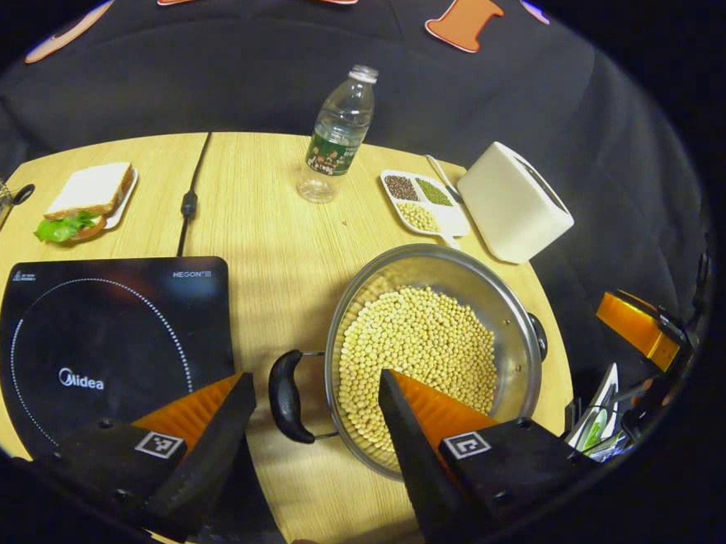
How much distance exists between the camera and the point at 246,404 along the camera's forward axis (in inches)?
4.63

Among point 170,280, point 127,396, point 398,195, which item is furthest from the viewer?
point 398,195

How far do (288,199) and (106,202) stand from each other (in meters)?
0.231

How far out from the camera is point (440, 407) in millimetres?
104

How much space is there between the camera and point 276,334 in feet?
0.740

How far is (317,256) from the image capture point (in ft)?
0.956

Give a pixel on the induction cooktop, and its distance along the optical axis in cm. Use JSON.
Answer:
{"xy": [110, 340], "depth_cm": 11.8}

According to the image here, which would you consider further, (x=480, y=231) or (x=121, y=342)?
(x=480, y=231)

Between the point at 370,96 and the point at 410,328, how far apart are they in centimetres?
28.2

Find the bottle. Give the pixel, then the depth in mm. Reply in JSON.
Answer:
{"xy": [340, 133], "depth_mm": 249}

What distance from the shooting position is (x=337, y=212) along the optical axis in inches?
13.57

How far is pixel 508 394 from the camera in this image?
0.249 meters

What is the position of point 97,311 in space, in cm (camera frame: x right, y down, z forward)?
(-19.8, 3.7, 12.2)

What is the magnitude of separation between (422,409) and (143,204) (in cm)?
36.1

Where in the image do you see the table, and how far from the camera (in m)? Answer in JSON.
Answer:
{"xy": [272, 216], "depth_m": 0.298}

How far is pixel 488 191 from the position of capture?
39.9 centimetres

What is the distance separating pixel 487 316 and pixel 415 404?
232mm

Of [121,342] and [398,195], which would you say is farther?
[398,195]

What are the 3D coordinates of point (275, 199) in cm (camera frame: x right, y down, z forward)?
(-11.1, -10.8, 31.5)

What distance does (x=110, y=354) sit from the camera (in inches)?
4.45
